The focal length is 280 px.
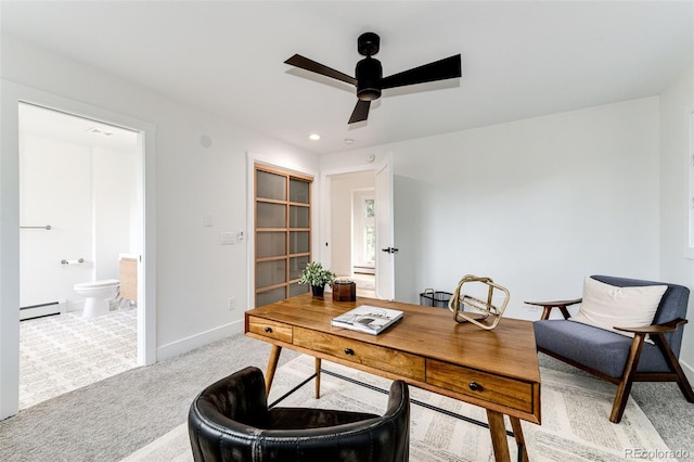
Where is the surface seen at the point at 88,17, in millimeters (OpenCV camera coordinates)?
(-1533, -1263, 1682)

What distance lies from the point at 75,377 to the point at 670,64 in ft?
17.2

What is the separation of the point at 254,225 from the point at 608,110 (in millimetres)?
3996

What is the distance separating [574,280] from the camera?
3.01 meters

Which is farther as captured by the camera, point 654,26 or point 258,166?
point 258,166

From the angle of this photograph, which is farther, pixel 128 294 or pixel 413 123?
pixel 128 294

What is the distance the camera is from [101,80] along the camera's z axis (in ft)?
7.38

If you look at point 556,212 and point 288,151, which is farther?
point 288,151

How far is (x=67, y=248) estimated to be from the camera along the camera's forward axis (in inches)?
163

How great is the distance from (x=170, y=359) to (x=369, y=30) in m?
3.12

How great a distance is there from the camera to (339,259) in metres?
7.45

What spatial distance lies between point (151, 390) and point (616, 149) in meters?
4.67

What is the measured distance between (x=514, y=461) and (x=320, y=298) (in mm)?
1372

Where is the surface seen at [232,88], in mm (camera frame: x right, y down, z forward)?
(-1004, -1252, 2490)

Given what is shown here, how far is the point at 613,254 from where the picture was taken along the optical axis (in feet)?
9.39

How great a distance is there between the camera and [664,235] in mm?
2596

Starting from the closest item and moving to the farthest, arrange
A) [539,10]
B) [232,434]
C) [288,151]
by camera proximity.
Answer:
[232,434]
[539,10]
[288,151]

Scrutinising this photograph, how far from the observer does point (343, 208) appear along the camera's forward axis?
24.7 ft

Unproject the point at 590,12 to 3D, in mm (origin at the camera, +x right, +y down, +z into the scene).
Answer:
(1387, -1245, 1616)

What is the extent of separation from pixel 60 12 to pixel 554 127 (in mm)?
4169

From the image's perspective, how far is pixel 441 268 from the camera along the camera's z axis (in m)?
3.69

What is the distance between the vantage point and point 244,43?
1.89 m

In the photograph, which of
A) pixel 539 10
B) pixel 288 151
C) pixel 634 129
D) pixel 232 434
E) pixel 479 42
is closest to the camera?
pixel 232 434
